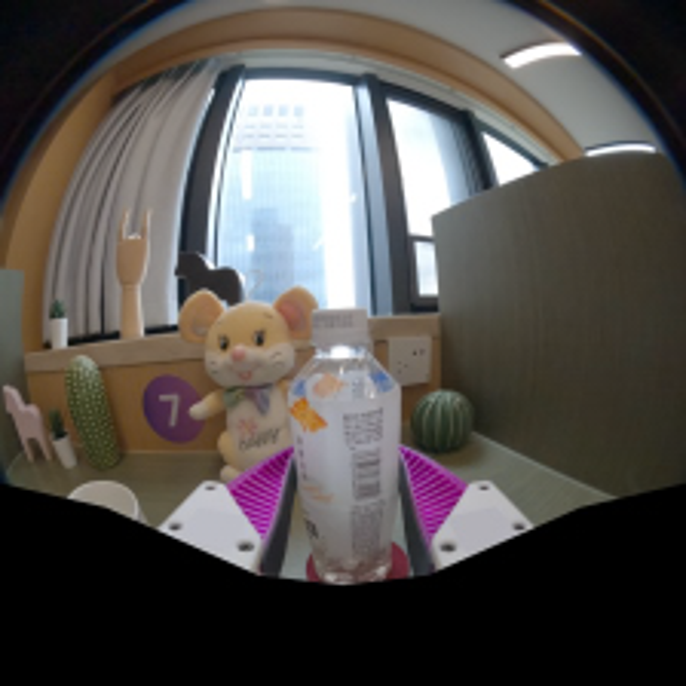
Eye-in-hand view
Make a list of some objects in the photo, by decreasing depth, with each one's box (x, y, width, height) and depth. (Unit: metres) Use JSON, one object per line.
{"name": "white wall socket", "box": [389, 337, 43, 49], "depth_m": 0.466}
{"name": "wooden hand model", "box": [116, 211, 34, 129], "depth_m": 0.386}
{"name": "round green cactus", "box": [410, 389, 65, 64], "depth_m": 0.350}
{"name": "yellow mouse plush toy", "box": [178, 288, 140, 193], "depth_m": 0.294}

